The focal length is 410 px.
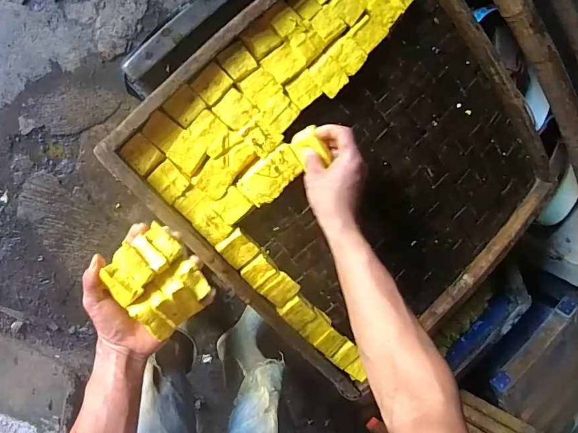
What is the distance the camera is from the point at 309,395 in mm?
1354

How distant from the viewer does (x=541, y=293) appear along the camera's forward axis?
1284mm

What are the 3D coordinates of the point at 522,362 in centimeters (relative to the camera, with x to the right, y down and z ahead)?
(74.0, 44.0, 106.7)

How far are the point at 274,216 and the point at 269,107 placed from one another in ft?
0.496

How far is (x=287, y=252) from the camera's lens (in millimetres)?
594

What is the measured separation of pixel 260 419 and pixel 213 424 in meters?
0.697

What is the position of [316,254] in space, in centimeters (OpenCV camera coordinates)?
(4.1, 5.5, 60.3)

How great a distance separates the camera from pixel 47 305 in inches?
38.33

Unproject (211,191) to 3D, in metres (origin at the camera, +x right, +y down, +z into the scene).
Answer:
(-0.101, -0.033, 0.534)

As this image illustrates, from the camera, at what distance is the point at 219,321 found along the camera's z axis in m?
1.126

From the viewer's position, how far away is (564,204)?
3.226 feet

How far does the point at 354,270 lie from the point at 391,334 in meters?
0.081

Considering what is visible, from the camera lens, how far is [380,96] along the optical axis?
0.580 m

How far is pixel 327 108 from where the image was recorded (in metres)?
0.559

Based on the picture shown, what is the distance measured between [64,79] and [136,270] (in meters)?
0.723

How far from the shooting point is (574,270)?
885mm
